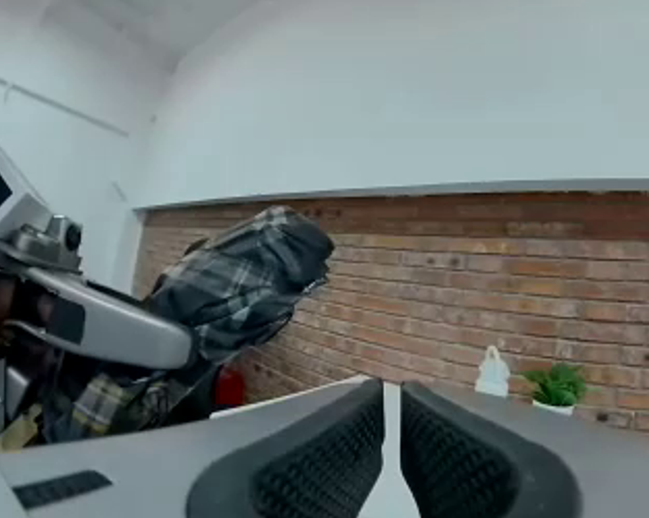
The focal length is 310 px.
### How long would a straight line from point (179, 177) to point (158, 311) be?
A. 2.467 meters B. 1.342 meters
A

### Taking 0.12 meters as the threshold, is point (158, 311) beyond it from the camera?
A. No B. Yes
B

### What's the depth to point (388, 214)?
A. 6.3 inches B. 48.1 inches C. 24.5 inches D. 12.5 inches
B

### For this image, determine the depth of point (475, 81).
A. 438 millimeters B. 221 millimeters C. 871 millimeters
C

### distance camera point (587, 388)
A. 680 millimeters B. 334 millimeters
A

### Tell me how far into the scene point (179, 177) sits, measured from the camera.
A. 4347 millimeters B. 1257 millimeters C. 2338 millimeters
C

